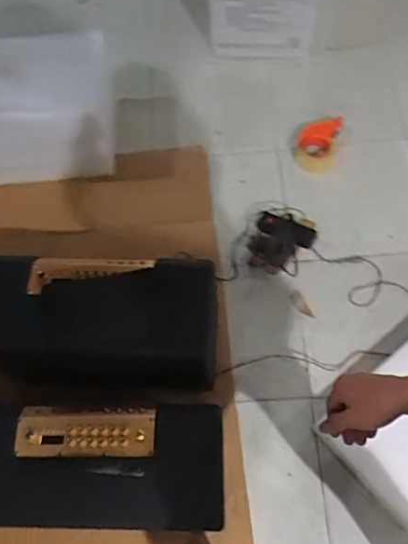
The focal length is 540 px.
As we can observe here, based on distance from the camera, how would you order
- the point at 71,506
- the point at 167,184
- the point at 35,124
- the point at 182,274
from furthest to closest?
1. the point at 167,184
2. the point at 35,124
3. the point at 182,274
4. the point at 71,506

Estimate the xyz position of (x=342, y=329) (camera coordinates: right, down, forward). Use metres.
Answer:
(0.357, 0.150, 1.419)

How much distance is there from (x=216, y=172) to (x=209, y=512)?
37.21 inches

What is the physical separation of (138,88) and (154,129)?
0.416 ft

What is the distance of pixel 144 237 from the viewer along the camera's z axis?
1.576m

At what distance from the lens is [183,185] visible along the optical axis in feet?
5.213

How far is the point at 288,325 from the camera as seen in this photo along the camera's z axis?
142.1 cm

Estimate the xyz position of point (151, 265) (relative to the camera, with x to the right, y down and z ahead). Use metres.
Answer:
(-0.116, -0.015, 1.186)

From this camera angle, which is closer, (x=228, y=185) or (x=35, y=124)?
(x=35, y=124)

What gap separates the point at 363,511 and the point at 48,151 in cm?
120.2

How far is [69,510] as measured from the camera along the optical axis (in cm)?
98.1

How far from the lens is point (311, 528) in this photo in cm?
122.4

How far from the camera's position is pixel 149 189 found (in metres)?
1.563

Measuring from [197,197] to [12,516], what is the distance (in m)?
0.980

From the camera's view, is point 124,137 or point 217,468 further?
point 124,137

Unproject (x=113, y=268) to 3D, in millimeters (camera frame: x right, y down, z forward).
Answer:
(-205, -7, 1211)

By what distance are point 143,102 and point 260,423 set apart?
40.49 inches

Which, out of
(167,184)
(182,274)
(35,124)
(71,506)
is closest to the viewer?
(71,506)

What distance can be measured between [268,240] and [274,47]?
0.677 metres

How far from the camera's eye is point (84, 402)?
138.8 centimetres

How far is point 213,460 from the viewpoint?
103.7cm

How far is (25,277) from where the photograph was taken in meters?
1.180
